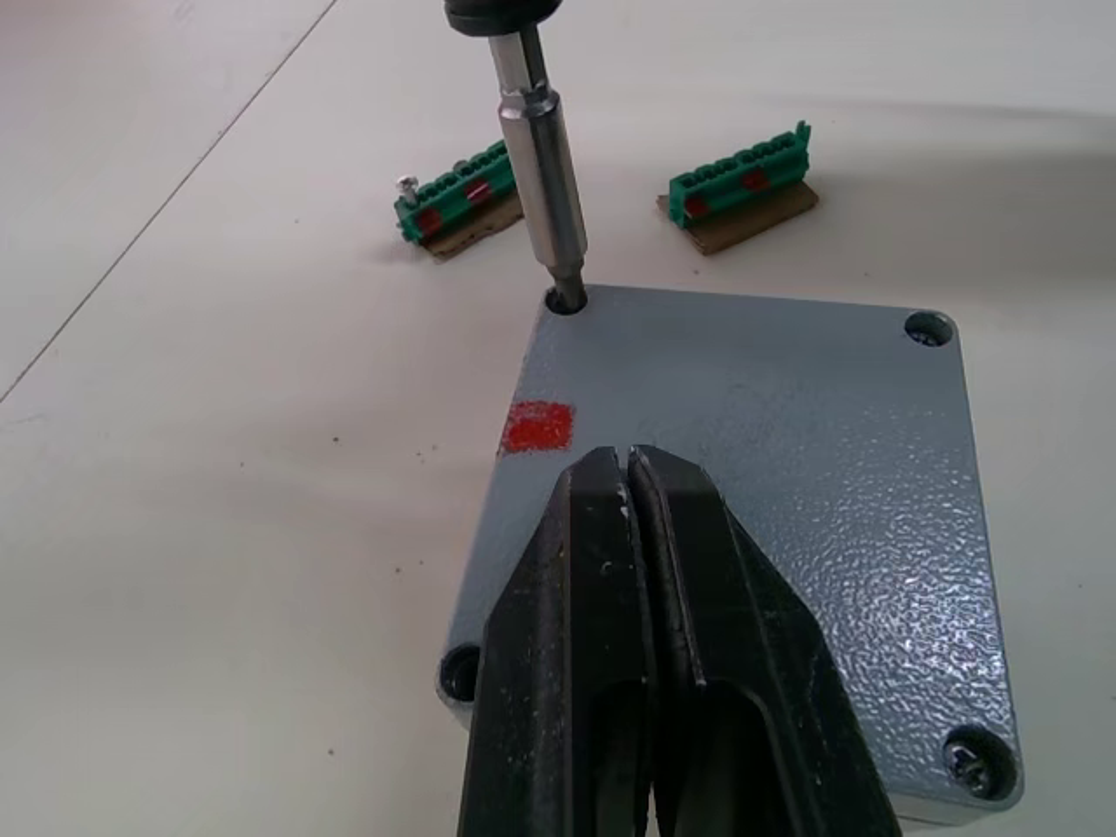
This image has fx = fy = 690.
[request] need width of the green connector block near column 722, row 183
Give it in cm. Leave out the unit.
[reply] 1.4
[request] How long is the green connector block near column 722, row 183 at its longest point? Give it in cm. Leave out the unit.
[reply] 4.7
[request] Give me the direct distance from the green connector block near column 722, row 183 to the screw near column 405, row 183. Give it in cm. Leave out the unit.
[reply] 9.6
